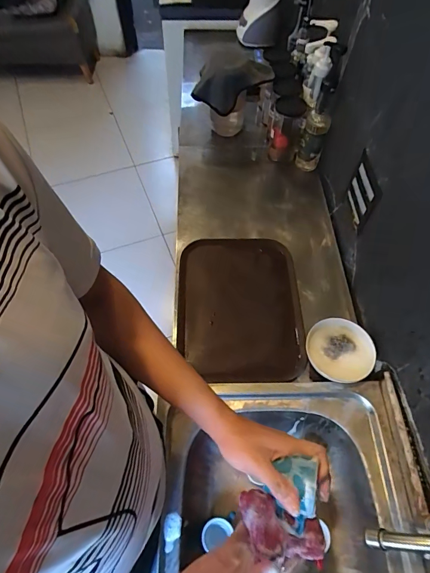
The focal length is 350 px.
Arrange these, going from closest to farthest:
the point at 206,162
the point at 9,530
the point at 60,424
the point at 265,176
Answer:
the point at 9,530 → the point at 60,424 → the point at 206,162 → the point at 265,176

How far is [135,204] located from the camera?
1.972m

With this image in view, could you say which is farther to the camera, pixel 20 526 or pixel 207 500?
pixel 207 500

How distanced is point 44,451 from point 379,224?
76.5 centimetres

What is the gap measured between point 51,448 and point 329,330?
2.236ft

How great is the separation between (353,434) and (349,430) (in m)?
0.011

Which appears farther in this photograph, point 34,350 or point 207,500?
point 207,500

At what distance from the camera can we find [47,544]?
258mm

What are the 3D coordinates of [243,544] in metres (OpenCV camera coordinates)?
(0.034, 0.308, 0.422)

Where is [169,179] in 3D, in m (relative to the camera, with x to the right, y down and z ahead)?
(-0.281, -0.659, 2.174)

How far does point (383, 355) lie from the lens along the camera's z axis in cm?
77.3

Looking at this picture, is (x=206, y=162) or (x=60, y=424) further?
(x=206, y=162)

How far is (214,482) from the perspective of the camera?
80.0 cm

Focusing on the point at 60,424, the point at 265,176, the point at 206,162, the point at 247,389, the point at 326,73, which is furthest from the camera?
the point at 265,176

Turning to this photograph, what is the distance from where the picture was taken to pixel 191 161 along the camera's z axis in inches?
46.81

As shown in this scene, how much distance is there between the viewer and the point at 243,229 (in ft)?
3.454

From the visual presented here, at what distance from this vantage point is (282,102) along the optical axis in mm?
1056

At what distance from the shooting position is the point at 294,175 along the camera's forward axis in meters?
1.191

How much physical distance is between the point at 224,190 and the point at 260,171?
0.194m

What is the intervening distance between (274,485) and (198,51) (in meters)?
1.681

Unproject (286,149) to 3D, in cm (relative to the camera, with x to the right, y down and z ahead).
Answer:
(23.8, -45.3, 116.9)

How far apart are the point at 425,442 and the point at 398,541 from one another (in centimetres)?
28.0

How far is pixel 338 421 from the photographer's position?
752mm
